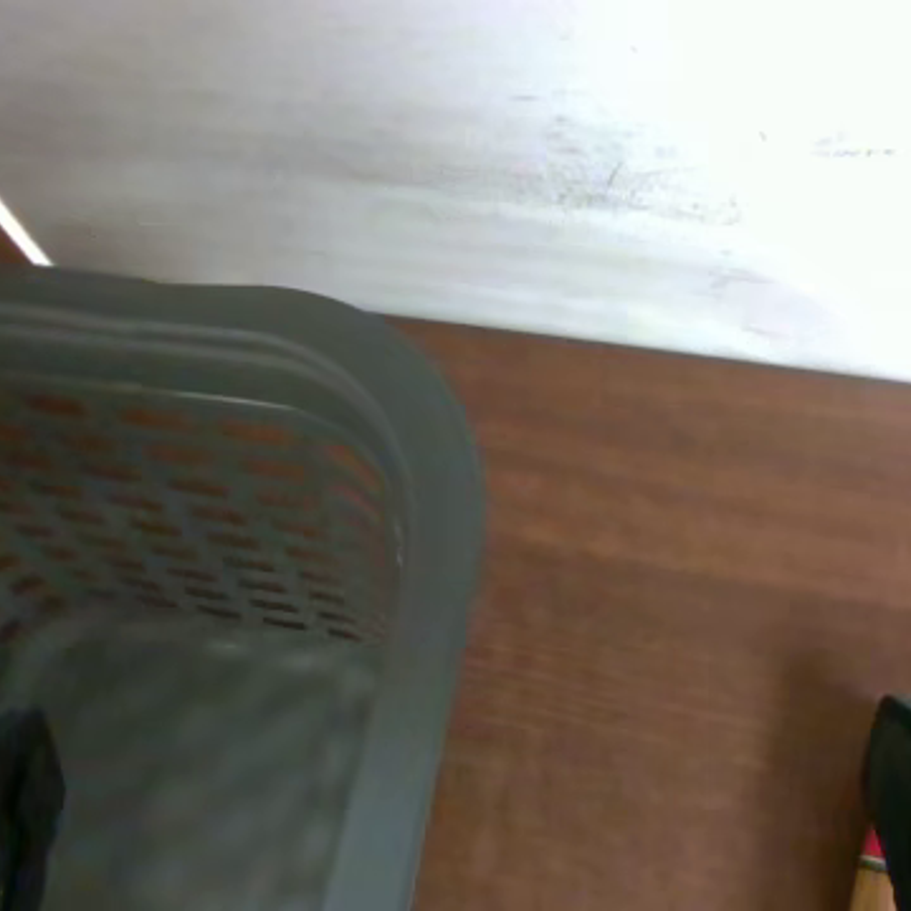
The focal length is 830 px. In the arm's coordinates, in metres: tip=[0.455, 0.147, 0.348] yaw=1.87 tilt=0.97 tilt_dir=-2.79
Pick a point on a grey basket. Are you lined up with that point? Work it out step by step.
Grey basket: pixel (87, 494)
Spot straight below the gripper: (522, 881)
Error right in the picture ≈ -0.167 m
Error up in the picture ≈ 0.131 m
Picture right, in the arm's axes = (cos(yaw), sin(yaw)) = (cos(1.87), sin(1.87)) = (-0.295, 0.956)
Picture up, in the arm's axes = (-sin(yaw), cos(yaw)) = (-0.956, -0.295)
Move = error right × picture right + error up × picture up = -0.167 × (-0.295, 0.956) + 0.131 × (-0.956, -0.295) = (-0.076, -0.198) m
Target = tip + move = (0.455, 0.147) + (-0.076, -0.198) = (0.379, -0.051) m
Length of the move = √((-0.076)² + (-0.198)²) = 0.212 m
Lined up (within 0.02 m)? 0.212 ≥ 0.02, so no
